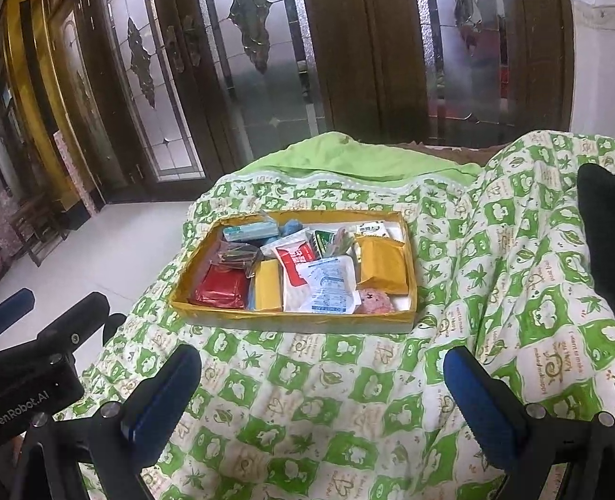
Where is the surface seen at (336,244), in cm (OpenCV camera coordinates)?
(3.8, -0.7, 38.5)

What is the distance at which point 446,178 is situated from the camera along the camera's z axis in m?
0.46

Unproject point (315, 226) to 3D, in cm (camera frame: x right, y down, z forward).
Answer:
(1.2, -3.6, 45.6)

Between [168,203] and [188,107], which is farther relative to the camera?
[168,203]

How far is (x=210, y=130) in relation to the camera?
1.41m

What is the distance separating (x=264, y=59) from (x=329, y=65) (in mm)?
303

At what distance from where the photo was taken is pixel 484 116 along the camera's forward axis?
87.3 cm

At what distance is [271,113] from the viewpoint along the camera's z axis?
1241 mm

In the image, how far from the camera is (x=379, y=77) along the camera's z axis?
3.090ft

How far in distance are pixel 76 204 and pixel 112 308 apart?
5.427ft

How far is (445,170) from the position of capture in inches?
18.55

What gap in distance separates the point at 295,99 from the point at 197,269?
1.01 metres

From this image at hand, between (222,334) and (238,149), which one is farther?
(238,149)

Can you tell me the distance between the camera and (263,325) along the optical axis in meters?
0.33

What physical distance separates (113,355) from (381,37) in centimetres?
117.6

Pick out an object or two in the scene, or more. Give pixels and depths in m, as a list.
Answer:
- shallow yellow cardboard tray (298,318): 0.299 m
- green-checked quilt (308,434): 0.233 m

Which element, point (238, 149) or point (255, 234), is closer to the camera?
point (255, 234)

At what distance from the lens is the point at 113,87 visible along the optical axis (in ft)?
4.66
